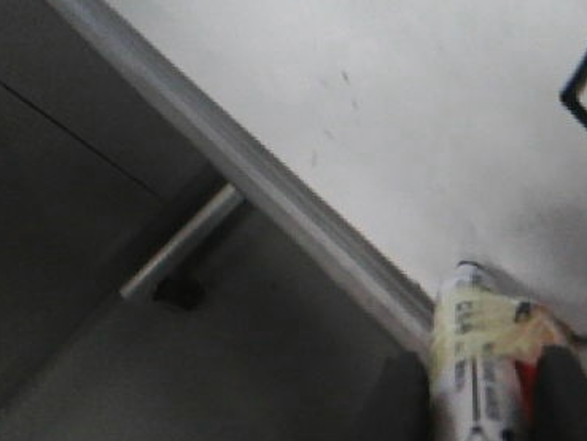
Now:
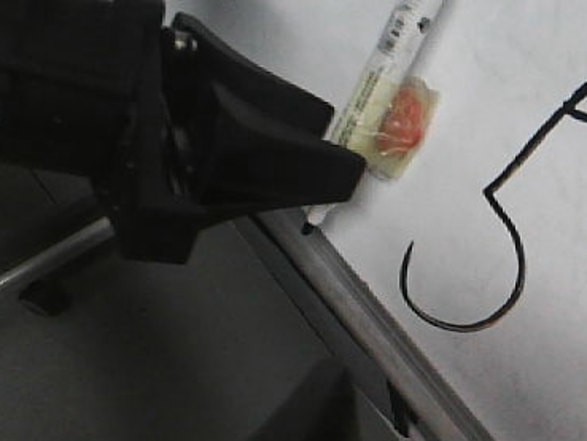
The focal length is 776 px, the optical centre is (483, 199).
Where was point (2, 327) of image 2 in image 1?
[147, 329]
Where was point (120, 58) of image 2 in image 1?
moved
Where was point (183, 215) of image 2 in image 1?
moved
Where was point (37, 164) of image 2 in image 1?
moved
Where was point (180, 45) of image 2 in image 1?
moved
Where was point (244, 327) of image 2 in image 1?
hidden
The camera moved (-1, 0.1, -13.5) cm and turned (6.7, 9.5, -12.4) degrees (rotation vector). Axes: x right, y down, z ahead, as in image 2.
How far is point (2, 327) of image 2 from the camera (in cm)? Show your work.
In image 1: (147, 329)
Lens distortion: small
Corrected for the turn = (147, 329) rotated by (-6.7, -9.5, 12.4) degrees = (-63, 341)
Shift in x = -63 - 2 = -65 px
Pixels from centre = -63 - 483 = -546 px
Depth = (focal length * move right - pixels from centre * move ahead) / shift = (776 * (-1) - (-546) * (-13.5)) / (-65) = (-776 - 7371) / (-65) = -8147 / (-65) = 125.3 cm
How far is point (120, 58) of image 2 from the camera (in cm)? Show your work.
In image 1: it moved, so can't triangulate
Depth by eye: about 24.8 cm
